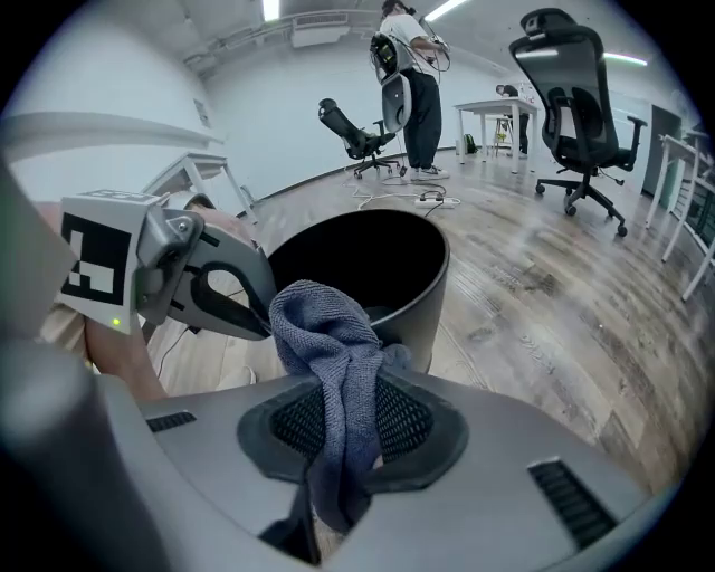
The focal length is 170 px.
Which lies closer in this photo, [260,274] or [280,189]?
[260,274]

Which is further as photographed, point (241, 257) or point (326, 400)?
point (241, 257)

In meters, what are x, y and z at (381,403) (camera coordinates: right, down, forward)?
(0.015, 0.069, 0.085)

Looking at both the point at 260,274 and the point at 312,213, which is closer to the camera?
the point at 260,274

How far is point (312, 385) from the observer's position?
0.077 meters

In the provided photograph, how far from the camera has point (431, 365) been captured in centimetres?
28.9

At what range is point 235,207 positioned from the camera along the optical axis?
239.8 cm

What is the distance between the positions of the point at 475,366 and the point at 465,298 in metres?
0.173

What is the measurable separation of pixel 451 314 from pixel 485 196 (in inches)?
37.84

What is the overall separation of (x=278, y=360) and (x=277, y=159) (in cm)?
373.7

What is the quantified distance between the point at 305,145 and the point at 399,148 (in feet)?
6.601

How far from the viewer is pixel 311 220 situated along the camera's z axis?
1.142m

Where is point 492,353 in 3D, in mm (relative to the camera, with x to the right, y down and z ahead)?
(270, 138, 266)

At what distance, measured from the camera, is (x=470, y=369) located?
0.260m

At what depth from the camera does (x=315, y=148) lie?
276.3cm

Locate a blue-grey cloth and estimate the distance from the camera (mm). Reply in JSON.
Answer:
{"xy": [334, 336], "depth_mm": 97}

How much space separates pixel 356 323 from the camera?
0.323 ft

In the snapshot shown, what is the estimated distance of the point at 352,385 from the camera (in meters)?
0.088
